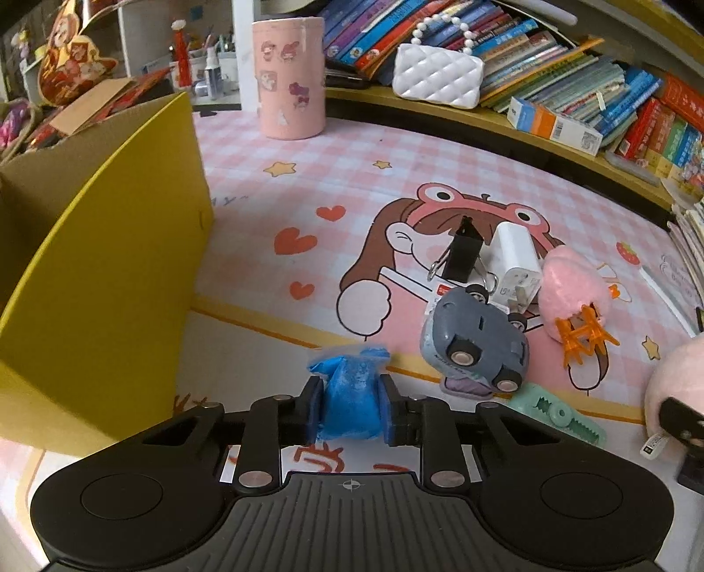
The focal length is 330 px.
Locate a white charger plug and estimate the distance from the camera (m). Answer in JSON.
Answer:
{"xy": [515, 264], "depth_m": 0.191}

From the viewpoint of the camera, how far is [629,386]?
0.594 ft

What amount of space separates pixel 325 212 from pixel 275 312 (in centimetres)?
11.7

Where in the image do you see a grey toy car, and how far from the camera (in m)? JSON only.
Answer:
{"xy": [478, 341], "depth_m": 0.149}

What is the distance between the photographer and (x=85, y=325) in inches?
3.60

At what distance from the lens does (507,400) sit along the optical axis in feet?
0.580

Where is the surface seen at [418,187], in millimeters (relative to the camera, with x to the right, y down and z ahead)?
(67, -122, 323)

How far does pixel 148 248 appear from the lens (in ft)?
0.490

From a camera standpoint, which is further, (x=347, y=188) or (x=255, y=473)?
(x=347, y=188)

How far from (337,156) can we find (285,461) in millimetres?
328

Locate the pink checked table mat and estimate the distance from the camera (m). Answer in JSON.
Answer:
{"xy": [273, 211], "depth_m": 0.284}

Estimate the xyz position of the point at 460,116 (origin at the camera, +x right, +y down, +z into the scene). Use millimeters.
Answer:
(154, -270, 402)

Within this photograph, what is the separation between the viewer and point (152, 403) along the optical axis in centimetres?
13.9

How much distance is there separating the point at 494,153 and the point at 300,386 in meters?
0.441

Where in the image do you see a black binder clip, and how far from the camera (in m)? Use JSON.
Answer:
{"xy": [464, 255], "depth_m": 0.217}

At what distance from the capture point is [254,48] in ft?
0.994

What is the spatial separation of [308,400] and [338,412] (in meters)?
0.021

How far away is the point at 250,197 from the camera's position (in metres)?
0.298

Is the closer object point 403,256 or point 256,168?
point 403,256

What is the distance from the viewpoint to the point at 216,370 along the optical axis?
182 millimetres
